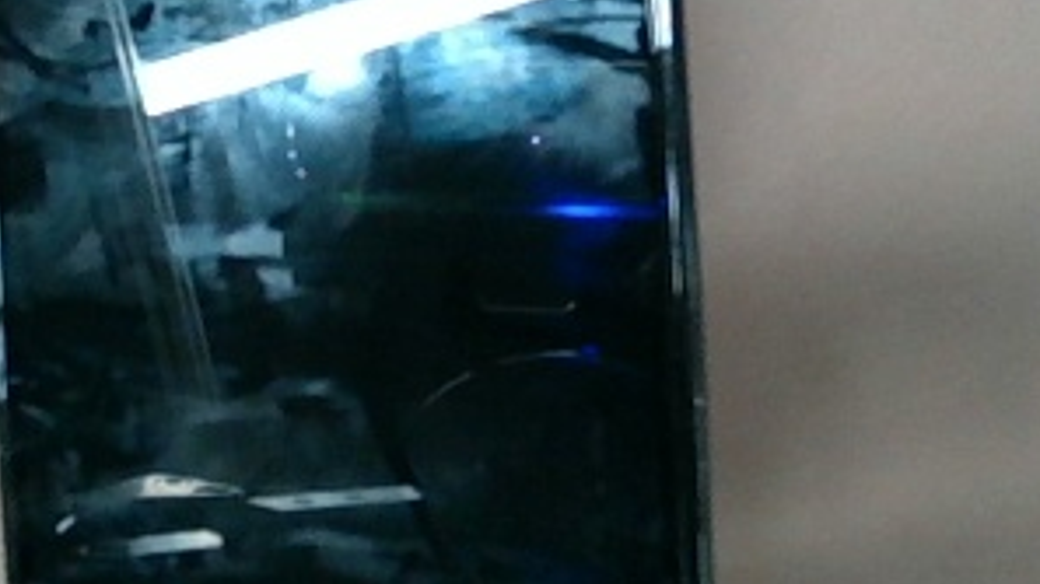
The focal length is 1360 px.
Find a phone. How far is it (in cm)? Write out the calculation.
Position in the image: (341, 201)
Edges: (3, 463), (699, 423)
Span in the image = √((699 − 3)² + (463 − 423)²) = 697 px
Physical span ≈ 7.5 cm
Distance from the camera = focal length × physical span / span in the image = 1360 × 7.5 / 697 = 14.6 cm
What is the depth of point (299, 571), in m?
0.146
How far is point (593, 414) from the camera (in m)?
0.143
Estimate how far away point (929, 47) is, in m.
0.184
